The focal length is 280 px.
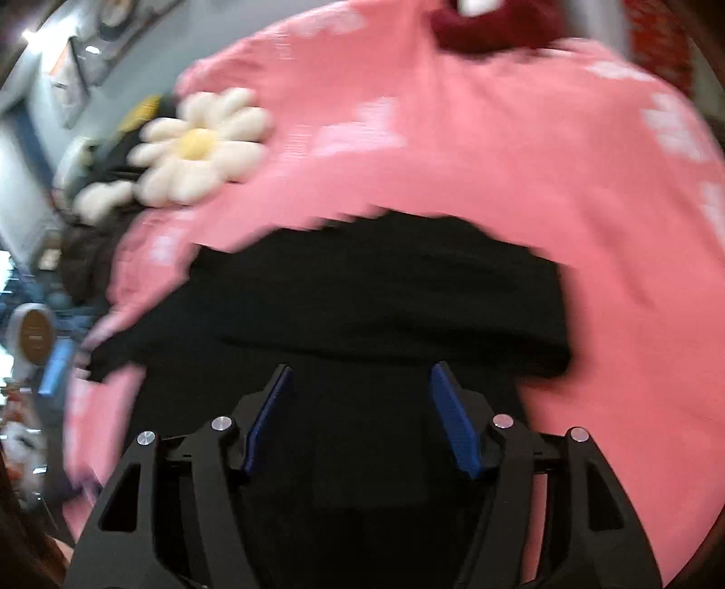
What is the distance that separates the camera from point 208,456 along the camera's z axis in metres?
0.059

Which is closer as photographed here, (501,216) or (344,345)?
(344,345)

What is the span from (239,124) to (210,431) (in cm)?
93.2

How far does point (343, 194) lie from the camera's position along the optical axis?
1.245 feet

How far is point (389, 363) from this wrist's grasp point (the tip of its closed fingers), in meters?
0.059

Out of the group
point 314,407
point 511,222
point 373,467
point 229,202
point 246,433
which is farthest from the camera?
point 229,202

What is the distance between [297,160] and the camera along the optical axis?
628mm

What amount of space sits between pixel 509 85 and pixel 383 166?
355 millimetres

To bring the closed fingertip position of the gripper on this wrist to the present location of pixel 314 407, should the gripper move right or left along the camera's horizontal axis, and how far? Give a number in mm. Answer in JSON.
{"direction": "left", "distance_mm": 34}

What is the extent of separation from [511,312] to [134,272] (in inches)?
32.03

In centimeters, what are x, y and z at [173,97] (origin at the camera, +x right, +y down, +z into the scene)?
(-79.1, -82.1, 73.6)

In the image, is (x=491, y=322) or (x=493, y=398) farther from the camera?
(x=491, y=322)

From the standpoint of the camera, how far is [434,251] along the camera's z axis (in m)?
0.245

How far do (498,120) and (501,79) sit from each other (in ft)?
0.497

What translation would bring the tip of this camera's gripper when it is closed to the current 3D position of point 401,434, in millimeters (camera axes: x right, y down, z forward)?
(21, 46, 22)

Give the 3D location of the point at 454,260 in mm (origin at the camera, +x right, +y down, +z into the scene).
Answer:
(79, -30, 234)

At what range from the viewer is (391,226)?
281 millimetres

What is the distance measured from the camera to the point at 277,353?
211 mm

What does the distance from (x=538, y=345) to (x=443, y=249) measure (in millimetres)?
120

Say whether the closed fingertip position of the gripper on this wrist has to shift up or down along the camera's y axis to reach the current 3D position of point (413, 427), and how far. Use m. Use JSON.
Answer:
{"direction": "down", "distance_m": 0.043}

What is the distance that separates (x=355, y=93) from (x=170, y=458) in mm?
857

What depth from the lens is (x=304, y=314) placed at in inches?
9.09

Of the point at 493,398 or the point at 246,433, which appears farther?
the point at 493,398

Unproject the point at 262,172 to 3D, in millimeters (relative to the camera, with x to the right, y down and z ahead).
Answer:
(-276, -333, 673)

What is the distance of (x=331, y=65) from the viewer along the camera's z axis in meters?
0.638

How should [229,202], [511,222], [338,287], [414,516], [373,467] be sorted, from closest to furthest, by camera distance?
[414,516]
[373,467]
[338,287]
[511,222]
[229,202]

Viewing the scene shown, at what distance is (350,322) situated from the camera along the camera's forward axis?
0.215 metres
